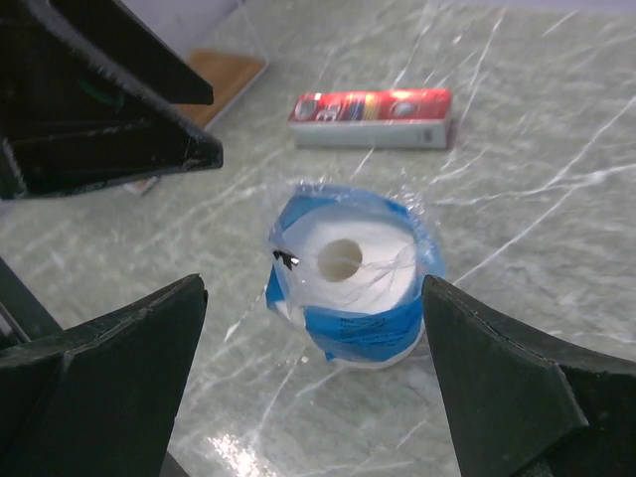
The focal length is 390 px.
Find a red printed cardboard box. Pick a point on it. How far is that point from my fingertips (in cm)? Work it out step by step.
Where the fingertips would meet: pixel (311, 285), depth ≈ 14.9 cm
Red printed cardboard box: pixel (394, 118), depth ≈ 44.3 cm
Ahead = object depth − fingertip depth = 44.3 − 14.9 = 29.4 cm
Right of the fingertips ≈ 8.3 cm
Down from the fingertips ≈ -15.2 cm
Total distance = √(ahead² + right² + down²) = √(29.4² + 8.3² + (-15.2)²) = 34.1 cm
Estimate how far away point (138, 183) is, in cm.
56.0
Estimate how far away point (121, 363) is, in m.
0.09
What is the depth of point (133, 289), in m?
0.46
